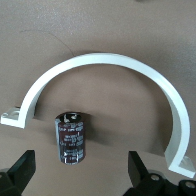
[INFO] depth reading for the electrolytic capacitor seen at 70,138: 0.148 m
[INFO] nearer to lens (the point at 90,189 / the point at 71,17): The point at 71,17
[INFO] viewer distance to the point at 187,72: 0.148 m
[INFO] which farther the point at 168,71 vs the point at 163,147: The point at 163,147
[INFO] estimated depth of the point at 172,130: 0.169 m
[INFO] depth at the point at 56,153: 0.190 m
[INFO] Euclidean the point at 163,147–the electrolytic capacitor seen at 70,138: 0.104 m
